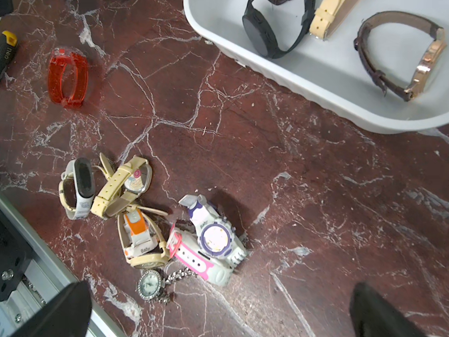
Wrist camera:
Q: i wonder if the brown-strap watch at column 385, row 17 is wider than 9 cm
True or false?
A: False.
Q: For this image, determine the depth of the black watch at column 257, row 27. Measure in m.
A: Close to 0.244 m.
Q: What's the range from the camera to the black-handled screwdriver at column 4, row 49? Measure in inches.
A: Its depth is about 17.0 in.
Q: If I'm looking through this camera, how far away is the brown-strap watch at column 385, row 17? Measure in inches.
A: 9.2 in or so.
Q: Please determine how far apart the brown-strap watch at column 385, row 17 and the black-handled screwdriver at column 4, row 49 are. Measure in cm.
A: About 52.6 cm, straight-line.
